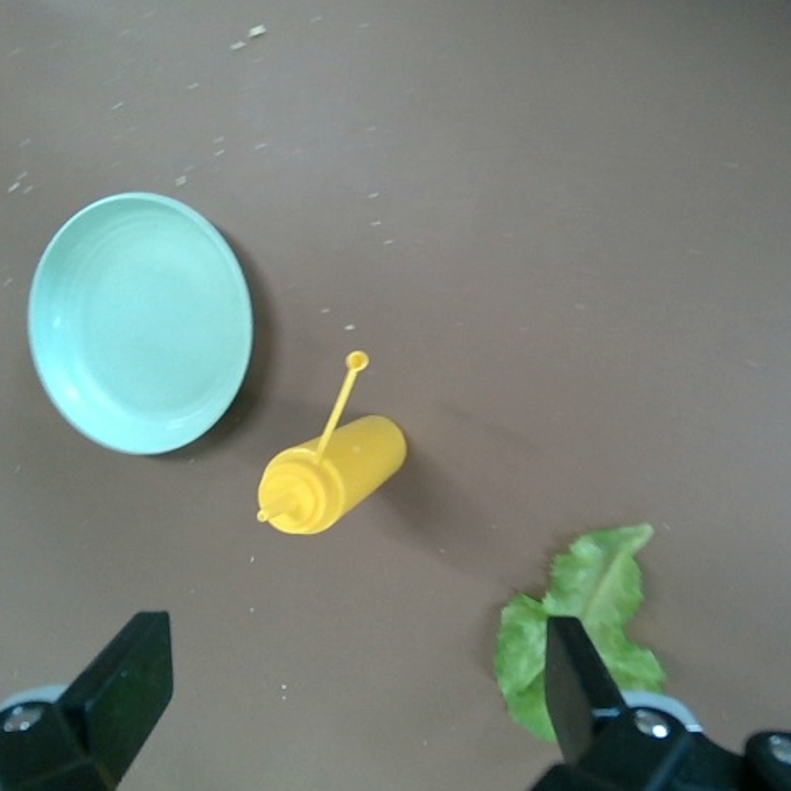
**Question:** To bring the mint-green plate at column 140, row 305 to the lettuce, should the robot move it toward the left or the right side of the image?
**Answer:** Right.

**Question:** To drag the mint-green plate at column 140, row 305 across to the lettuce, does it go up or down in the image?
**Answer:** Down.

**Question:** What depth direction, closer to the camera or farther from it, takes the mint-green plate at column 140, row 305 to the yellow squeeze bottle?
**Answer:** Closer.

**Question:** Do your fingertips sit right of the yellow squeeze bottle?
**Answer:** Yep.

